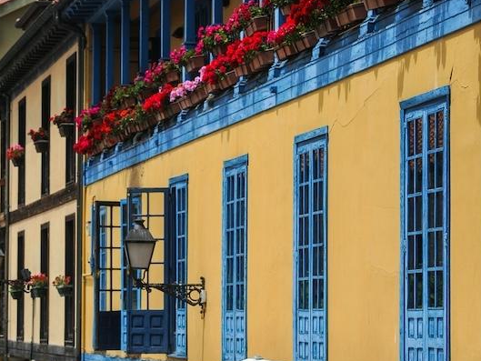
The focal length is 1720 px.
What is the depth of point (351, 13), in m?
15.906
